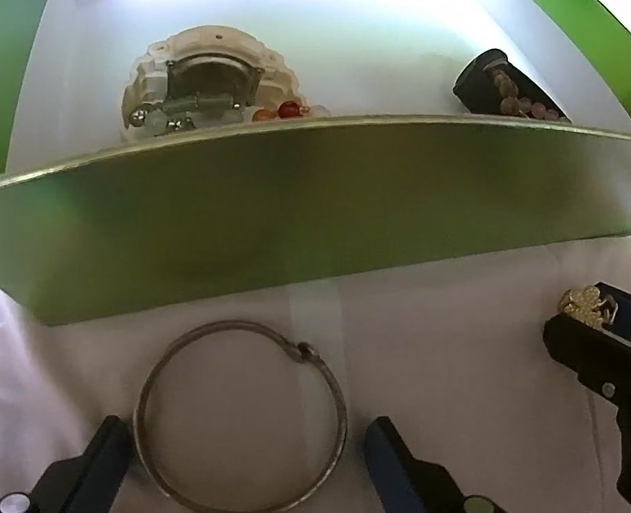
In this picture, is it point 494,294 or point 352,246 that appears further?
point 494,294

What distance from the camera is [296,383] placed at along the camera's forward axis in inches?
4.68

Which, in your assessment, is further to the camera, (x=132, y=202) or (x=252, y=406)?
(x=252, y=406)

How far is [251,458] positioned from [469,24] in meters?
0.278

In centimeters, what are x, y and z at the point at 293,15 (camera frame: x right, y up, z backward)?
(-0.7, 13.2, -20.4)

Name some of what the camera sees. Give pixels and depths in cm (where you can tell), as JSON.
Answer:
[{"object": "green box", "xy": [314, 221], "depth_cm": 9.9}, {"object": "pale round case", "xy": [207, 77], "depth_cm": 13.3}, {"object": "thin metal bangle", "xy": [241, 420]}]

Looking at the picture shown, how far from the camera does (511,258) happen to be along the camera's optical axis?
0.154 meters

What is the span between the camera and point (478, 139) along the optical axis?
0.083 metres

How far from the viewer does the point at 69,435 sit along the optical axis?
0.098 meters

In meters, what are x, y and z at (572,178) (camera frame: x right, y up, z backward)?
(0.079, 0.026, -0.110)

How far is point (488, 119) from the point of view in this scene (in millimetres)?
79

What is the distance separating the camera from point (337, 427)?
0.115m

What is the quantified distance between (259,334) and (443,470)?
6.6 cm

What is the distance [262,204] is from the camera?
8.8 centimetres

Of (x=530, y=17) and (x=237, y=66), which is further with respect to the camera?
(x=530, y=17)

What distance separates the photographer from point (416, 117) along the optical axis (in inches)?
2.95

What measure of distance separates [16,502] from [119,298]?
0.208ft

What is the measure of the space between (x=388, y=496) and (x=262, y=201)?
0.076m
